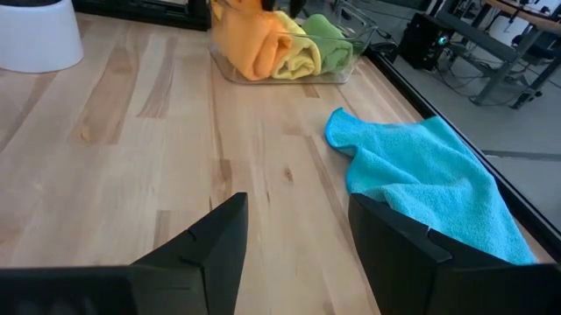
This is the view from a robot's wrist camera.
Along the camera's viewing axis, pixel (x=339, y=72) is 507 mm out.
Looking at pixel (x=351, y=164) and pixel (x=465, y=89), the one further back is pixel (x=465, y=89).
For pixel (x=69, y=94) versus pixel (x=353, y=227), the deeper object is pixel (x=69, y=94).
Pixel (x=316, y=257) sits 241 mm from the camera.
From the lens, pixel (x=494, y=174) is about 370 mm away.
